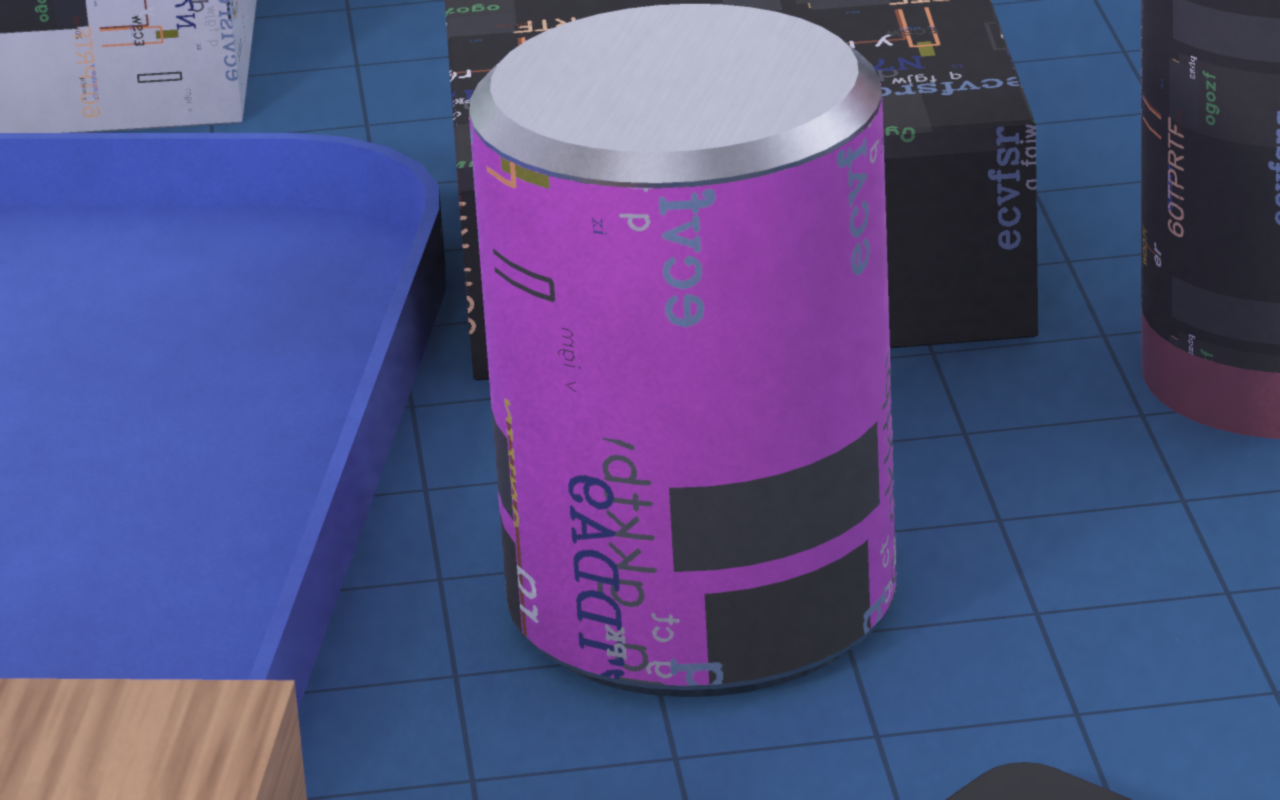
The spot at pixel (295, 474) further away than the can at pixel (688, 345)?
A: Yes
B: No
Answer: A
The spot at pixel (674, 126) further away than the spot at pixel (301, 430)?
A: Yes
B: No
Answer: B
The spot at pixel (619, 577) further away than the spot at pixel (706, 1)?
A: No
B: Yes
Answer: A
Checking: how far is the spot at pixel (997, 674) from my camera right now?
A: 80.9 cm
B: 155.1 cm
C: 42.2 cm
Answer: A
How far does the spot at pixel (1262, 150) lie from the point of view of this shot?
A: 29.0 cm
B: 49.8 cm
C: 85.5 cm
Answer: C
